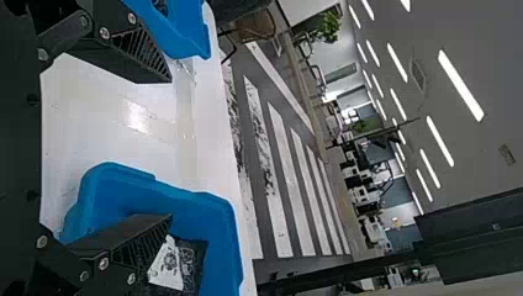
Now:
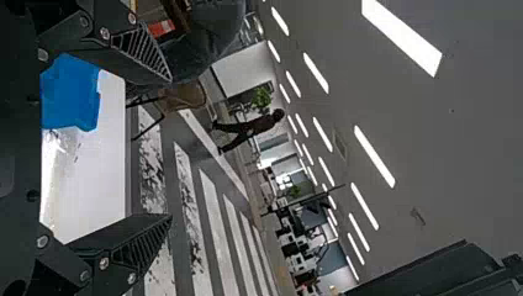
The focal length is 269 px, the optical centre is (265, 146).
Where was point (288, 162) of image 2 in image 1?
[354, 95]
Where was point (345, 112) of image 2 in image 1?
[430, 35]
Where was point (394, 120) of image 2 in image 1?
[494, 40]
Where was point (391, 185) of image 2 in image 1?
[478, 118]
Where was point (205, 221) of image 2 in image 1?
[275, 150]
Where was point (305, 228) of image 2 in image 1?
[370, 163]
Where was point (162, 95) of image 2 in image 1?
[234, 27]
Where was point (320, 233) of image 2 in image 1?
[385, 168]
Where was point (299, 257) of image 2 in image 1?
[362, 189]
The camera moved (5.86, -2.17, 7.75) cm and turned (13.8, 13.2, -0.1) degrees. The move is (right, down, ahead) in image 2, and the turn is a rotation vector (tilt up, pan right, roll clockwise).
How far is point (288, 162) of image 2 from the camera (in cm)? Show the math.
Match in image 1: (354, 95)
Lens distortion: small
Without the rotation = (354, 95) rotated by (-13.8, -13.2, 0.1) degrees = (288, 162)
Parallax in x = 288 - 288 = 0 px, too small to triangulate
Depth by eye ≈ 767.3 cm
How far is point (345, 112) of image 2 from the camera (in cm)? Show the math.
Match in image 1: (430, 35)
Lens distortion: small
Without the rotation = (430, 35) rotated by (-13.8, -13.2, 0.1) degrees = (347, 113)
Parallax in x = 347 - 345 = 2 px, too small to triangulate
Depth by eye ≈ 513.6 cm
